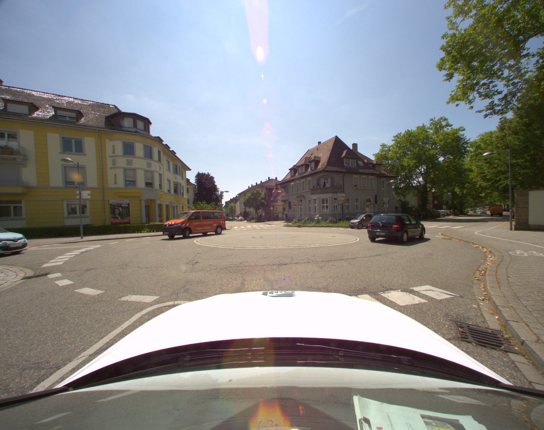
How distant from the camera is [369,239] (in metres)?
10.6

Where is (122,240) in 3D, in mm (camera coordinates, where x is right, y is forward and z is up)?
(-10682, 14210, -1830)

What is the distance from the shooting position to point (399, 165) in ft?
138

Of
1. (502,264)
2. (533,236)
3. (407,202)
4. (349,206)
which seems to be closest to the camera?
(502,264)

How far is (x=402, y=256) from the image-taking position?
6874 mm

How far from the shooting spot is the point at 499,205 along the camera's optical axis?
172 ft

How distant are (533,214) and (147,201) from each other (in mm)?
35196

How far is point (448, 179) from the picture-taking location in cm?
3464

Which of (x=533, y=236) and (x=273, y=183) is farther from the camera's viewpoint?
(x=273, y=183)

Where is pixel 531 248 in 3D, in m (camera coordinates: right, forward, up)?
(9.24, 7.34, -1.25)

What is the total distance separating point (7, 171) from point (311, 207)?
34.5 metres

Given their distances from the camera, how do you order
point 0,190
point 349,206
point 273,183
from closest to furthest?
point 0,190 → point 349,206 → point 273,183

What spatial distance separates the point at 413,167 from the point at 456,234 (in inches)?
1257

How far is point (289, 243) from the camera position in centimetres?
948

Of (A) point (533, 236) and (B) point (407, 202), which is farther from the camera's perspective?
(B) point (407, 202)

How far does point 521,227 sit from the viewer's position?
14101mm

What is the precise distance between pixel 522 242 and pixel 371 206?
2803 centimetres

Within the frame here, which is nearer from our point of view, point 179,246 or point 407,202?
point 179,246

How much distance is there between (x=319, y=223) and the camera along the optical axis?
81.2ft

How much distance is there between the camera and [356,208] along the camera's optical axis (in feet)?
114

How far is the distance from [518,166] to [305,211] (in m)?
25.4

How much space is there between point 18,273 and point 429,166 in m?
47.0

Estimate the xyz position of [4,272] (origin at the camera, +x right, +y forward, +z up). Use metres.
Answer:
(-8.53, 6.39, -1.80)
